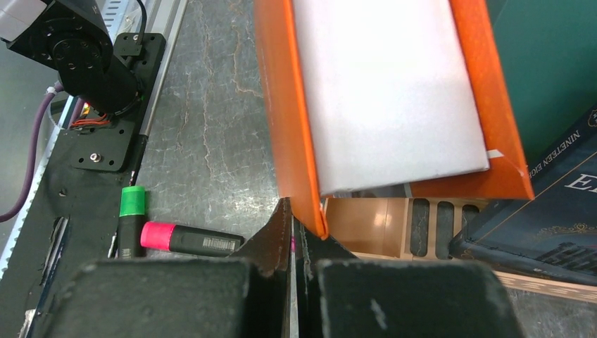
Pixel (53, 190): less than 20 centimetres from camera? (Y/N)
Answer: N.
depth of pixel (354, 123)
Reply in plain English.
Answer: The scene depth at pixel (354, 123) is 10.1 centimetres.
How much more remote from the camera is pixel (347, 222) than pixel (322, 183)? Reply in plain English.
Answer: Relative to pixel (322, 183), pixel (347, 222) is further back by 21.1 centimetres.
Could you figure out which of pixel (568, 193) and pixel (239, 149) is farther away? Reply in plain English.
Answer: Of pixel (568, 193) and pixel (239, 149), the more remote from the camera is pixel (239, 149).
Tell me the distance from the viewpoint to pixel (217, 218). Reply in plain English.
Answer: The distance from the camera to pixel (217, 218) is 32.8 centimetres.
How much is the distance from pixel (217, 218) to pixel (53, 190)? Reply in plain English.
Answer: distance from pixel (217, 218) to pixel (53, 190) is roughly 20.5 centimetres
